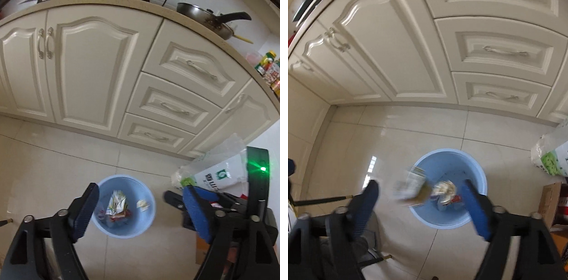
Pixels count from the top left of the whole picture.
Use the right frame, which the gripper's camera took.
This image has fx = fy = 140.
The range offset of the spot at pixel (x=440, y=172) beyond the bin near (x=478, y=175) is 20.8 cm.
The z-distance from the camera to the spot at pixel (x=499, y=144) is 61.4 cm.
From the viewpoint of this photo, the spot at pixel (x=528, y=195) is 48.5 cm away.
